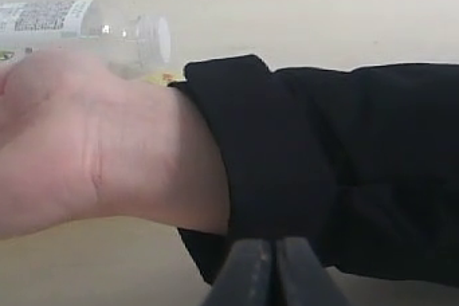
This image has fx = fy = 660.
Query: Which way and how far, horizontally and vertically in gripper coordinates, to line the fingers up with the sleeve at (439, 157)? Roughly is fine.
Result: right: 7 centimetres, down: 5 centimetres
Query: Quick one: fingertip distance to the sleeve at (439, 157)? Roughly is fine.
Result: ~18 centimetres
